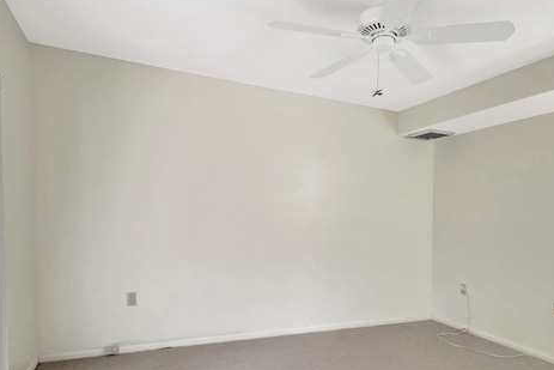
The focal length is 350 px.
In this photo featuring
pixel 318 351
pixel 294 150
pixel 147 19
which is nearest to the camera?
pixel 147 19

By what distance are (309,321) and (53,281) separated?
2153mm

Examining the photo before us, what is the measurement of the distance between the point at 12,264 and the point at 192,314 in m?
1.33

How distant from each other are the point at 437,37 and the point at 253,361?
246cm

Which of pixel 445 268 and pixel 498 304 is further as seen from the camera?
pixel 445 268

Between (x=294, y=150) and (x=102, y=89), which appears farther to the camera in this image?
(x=294, y=150)

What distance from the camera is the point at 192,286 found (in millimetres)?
2968

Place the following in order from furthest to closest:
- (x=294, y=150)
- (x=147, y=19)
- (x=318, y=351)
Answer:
(x=294, y=150) > (x=318, y=351) > (x=147, y=19)

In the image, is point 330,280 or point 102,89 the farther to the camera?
point 330,280

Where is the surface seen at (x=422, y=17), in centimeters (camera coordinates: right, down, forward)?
(84, -95, 200)

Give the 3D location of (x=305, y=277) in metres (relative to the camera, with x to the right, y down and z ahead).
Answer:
(0.29, 0.90, 3.32)

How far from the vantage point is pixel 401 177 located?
3.77m

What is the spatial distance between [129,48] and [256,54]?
0.91 metres

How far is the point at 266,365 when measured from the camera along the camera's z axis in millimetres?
2529

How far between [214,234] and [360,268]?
61.2 inches

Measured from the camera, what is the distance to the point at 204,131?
10.1 ft

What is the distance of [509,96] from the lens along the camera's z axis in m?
2.57

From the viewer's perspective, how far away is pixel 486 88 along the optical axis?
276 cm

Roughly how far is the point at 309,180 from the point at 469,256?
181 cm

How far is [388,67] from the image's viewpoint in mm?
2668

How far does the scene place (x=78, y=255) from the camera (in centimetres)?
272

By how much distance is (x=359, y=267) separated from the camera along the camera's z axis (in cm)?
353

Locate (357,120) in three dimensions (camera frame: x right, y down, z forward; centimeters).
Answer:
(84, -66, 363)
